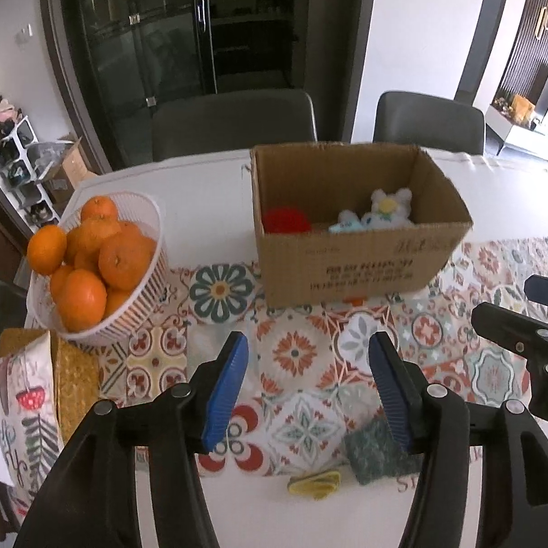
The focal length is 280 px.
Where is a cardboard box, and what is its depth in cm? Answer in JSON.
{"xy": [320, 179], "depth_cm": 36.9}
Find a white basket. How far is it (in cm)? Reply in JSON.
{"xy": [136, 207], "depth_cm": 39.2}
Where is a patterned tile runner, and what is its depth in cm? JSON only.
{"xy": [307, 389], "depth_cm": 31.1}
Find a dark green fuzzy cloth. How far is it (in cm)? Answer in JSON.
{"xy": [375, 457], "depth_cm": 24.6}
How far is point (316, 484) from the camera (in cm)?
23.0
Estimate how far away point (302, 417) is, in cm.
29.2
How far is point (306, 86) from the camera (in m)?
1.385
